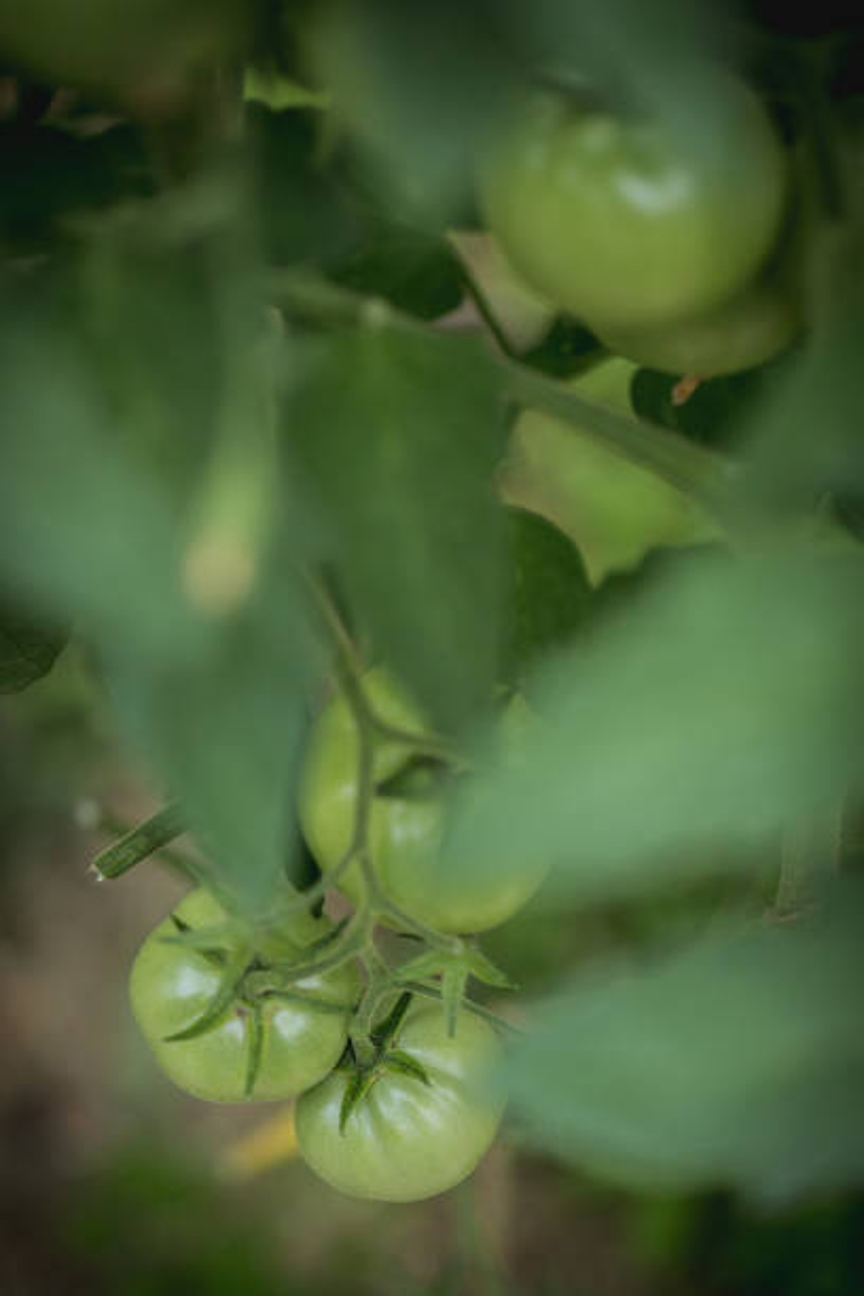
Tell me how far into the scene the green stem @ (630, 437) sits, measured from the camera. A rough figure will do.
44 centimeters or so.
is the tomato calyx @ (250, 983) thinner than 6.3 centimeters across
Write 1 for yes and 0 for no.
1
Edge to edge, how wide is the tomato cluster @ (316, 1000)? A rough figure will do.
Best guess: 10 centimeters.
